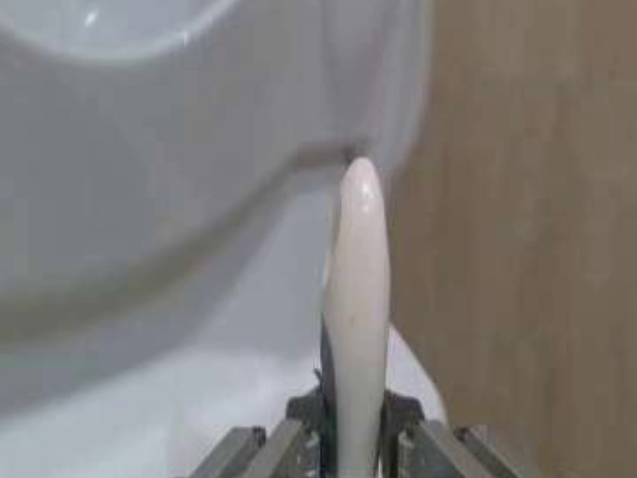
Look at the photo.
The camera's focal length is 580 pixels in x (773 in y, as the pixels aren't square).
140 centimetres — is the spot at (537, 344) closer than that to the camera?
yes
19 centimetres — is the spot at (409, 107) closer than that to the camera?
no
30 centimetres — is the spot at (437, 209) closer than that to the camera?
no
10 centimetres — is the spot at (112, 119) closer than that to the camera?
no
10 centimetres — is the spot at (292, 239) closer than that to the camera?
no
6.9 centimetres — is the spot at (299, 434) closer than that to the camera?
no
